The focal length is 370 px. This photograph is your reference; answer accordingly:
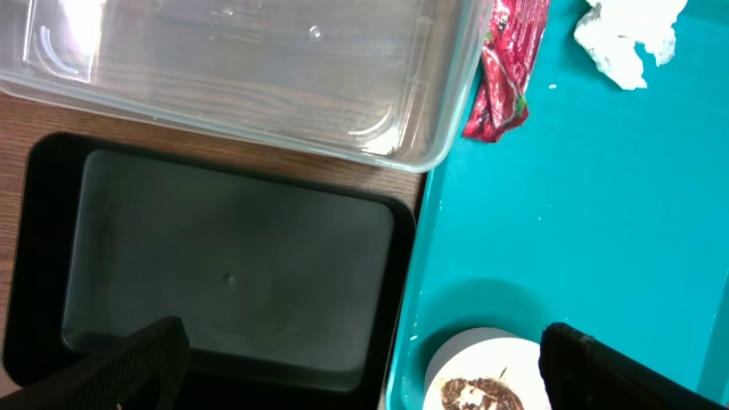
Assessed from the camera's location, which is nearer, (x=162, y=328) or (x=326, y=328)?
(x=162, y=328)

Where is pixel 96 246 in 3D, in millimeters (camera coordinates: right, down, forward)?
(-217, 33, 296)

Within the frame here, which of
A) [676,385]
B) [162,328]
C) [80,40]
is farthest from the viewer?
[80,40]

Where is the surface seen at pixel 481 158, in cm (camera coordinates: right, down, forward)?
(9.5, -3.9, 30.4)

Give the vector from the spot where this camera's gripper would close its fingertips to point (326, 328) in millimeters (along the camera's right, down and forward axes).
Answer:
(-32, 70, 219)

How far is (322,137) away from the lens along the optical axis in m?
0.297

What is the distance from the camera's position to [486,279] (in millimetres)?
315

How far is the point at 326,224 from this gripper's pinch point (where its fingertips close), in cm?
21.3

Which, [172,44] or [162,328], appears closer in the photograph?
[162,328]

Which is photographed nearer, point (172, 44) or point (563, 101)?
point (172, 44)

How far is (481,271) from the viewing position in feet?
1.030

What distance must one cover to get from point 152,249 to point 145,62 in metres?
0.147

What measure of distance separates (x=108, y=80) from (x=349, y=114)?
18.6 centimetres

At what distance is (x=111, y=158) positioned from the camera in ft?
0.950

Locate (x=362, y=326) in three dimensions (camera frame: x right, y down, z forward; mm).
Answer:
(-2, 103, 316)

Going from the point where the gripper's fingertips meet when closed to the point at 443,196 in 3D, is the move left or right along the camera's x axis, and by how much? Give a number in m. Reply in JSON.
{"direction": "right", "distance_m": 0.065}

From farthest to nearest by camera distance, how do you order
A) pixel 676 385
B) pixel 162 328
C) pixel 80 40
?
pixel 80 40 → pixel 162 328 → pixel 676 385

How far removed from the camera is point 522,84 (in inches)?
11.07

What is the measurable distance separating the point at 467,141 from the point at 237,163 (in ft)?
0.612

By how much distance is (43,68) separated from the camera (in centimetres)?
27.5

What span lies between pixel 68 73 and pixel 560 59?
385mm

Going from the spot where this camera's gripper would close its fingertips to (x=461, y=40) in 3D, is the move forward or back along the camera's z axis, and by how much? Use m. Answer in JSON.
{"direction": "forward", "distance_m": 0.110}

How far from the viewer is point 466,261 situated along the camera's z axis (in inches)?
12.29

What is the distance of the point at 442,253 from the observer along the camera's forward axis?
12.22 inches

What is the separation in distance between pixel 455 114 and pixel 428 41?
0.408 feet

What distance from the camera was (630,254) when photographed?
320mm
